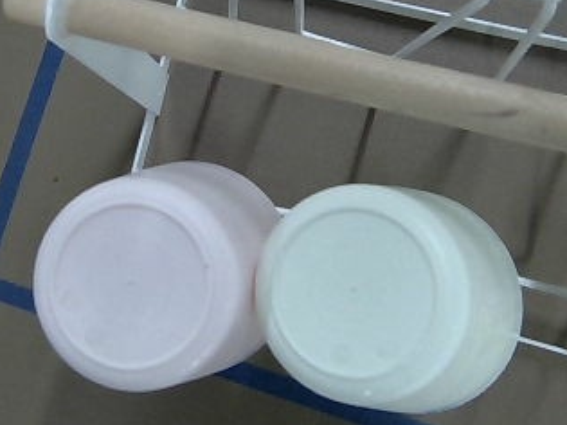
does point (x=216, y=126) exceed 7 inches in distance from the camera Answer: Yes
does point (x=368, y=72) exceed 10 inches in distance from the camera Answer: No
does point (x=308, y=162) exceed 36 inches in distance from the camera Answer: No
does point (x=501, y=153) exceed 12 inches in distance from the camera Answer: Yes
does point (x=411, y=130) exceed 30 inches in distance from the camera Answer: No
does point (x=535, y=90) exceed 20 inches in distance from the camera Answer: No
